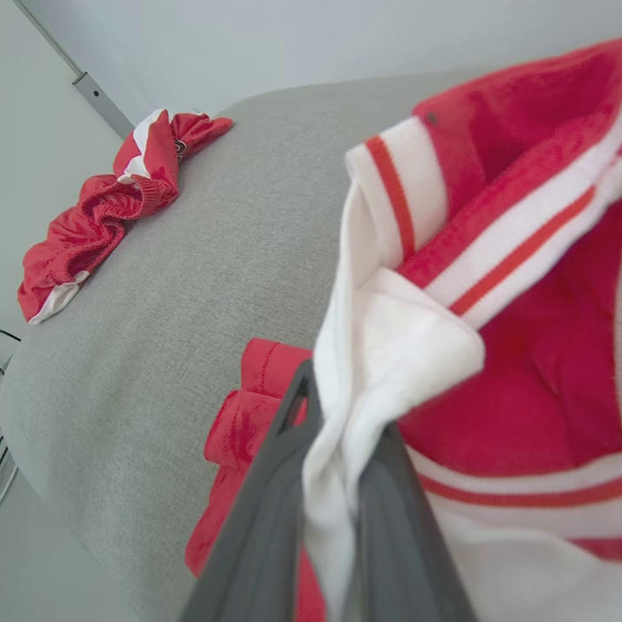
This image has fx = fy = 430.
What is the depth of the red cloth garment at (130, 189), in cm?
45.1
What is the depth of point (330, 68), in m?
0.739
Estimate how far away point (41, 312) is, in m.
0.420
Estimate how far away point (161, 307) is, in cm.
33.1
